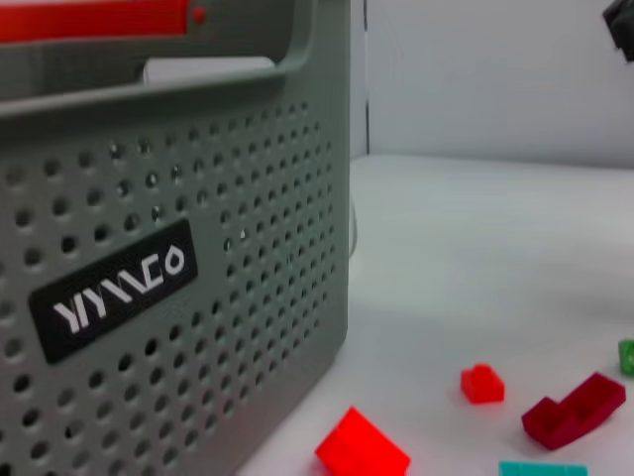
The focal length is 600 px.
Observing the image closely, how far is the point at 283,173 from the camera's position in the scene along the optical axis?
0.791 ft

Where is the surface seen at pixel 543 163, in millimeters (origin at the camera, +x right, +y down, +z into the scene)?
(284, -97, 743)

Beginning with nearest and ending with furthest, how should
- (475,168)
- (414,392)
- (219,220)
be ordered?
(219,220) → (414,392) → (475,168)

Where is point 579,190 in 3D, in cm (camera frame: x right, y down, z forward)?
(27.2, -5.2, 61.7)

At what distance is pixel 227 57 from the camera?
1.154 ft

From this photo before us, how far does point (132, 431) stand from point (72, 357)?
0.04 metres

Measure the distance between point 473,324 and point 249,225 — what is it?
0.626 ft

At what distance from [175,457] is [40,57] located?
0.31 m

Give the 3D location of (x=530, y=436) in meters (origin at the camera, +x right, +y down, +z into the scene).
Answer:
(0.095, 0.084, 0.263)

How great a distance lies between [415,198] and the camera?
624mm

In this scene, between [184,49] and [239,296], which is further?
[184,49]

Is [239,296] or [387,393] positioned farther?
[387,393]

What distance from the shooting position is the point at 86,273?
0.534 feet

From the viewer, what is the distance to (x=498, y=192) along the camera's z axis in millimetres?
628

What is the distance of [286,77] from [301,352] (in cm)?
12.1

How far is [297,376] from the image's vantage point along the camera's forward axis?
0.904 feet

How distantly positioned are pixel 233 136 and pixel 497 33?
605mm

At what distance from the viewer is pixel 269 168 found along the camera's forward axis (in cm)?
23.1

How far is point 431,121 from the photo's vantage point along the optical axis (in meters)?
0.79

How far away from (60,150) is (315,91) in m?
0.13

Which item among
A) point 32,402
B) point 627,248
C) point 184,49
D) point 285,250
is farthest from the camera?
point 627,248

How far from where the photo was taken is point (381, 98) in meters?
0.81

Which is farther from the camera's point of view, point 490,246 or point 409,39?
point 409,39
